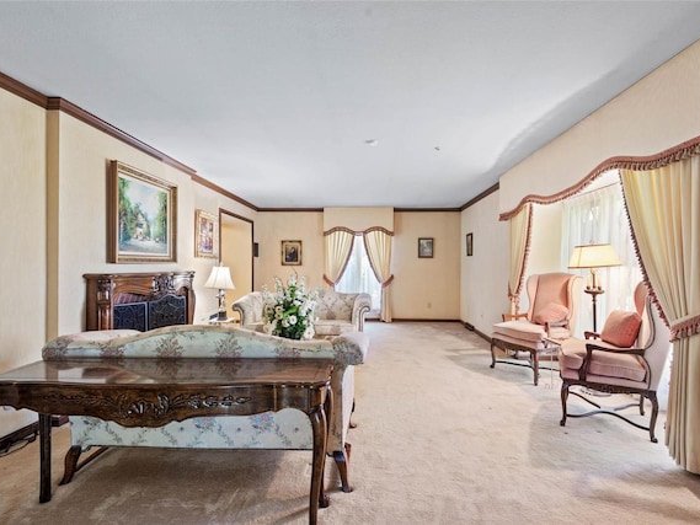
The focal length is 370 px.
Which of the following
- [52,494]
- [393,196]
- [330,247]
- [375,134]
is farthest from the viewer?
[330,247]

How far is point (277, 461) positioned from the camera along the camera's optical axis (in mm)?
2457

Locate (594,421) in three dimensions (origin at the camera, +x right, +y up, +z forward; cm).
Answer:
(203, -132, 305)

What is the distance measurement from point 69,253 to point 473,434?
3.52 metres

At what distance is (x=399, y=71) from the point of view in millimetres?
2453

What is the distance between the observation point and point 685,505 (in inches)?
77.6

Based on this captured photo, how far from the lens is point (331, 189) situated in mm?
6344

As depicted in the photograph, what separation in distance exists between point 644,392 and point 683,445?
0.56 m

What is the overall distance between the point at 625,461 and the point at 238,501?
8.10 ft

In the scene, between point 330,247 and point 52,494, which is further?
point 330,247

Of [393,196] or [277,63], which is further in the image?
[393,196]

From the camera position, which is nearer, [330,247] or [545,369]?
[545,369]

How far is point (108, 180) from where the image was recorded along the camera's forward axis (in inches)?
138

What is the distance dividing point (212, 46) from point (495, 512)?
10.00 feet

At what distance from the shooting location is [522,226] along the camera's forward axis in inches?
187

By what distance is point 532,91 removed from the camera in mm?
2710

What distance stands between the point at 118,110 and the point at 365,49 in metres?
2.23

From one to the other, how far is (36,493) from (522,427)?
326cm

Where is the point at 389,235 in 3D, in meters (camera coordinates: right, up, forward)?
(0.87, 0.60, 8.14)

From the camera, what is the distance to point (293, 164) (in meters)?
4.72

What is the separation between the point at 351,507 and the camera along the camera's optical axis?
78.9 inches

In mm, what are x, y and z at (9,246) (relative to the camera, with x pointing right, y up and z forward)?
(-2400, 113, 2635)

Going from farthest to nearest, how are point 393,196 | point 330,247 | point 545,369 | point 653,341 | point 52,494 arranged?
1. point 330,247
2. point 393,196
3. point 545,369
4. point 653,341
5. point 52,494
